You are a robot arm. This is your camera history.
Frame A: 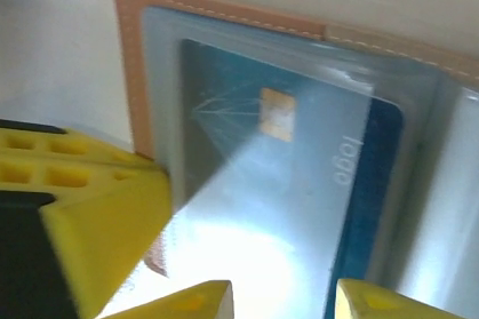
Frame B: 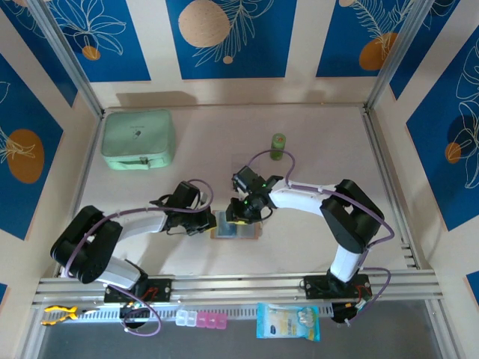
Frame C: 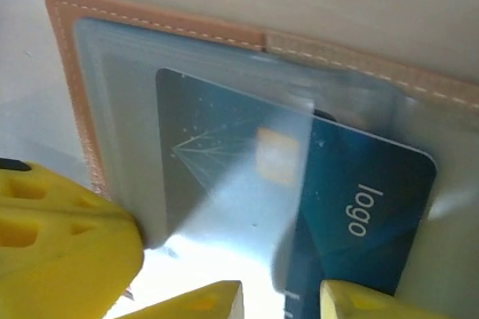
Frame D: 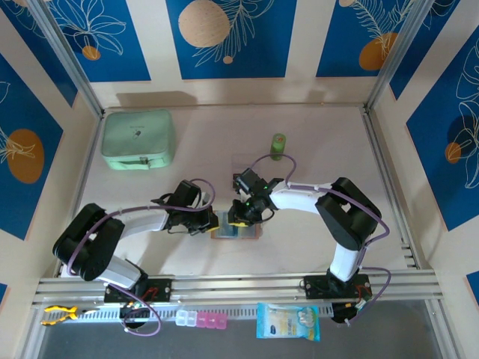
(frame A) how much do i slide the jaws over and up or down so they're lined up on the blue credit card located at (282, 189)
left: 0.001 m, then up: 0.016 m
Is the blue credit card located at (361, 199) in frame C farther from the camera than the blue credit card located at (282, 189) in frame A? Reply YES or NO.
NO
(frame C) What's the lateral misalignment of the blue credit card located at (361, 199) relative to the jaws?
right: 0.013 m
